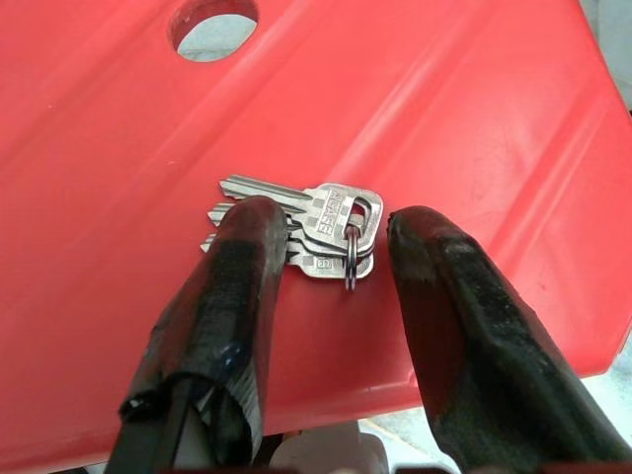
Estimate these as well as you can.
What's the z-distance of pixel x=276, y=45 from the camera? I need it in mm.
Around 122 millimetres
What's the camera's distance to pixel x=59, y=125? I need it in mm.
Around 122 millimetres
Identify whichever of pixel x=446, y=296 and pixel x=34, y=191 lies farther from the camera.
Pixel x=34, y=191
What depth does the camera see pixel x=39, y=260 at? I need it in mm.
Around 108 millimetres
What distance separates pixel x=618, y=332 from the camera? I need it in mm.
Around 101 millimetres
Find the distance between pixel x=118, y=19 and the camera. I need it in mm.
Around 133 millimetres
For the log: distance between pixel x=34, y=191 and pixel x=446, y=296? I need it in mm.
Around 117 millimetres
